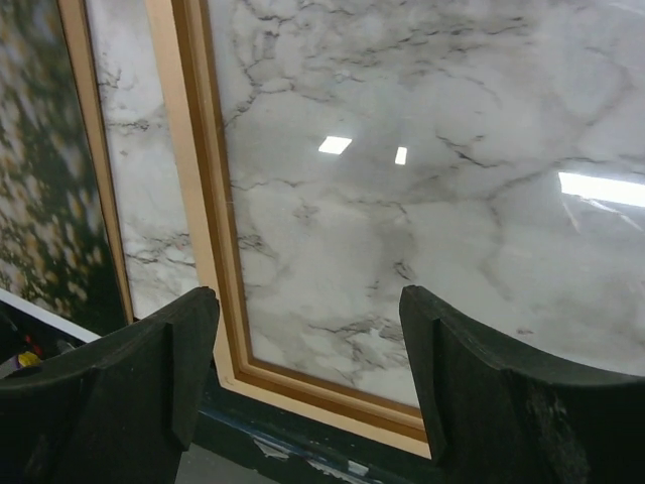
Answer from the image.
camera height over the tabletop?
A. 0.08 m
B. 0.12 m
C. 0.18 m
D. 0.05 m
C

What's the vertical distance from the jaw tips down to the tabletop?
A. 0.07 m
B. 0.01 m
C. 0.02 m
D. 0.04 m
A

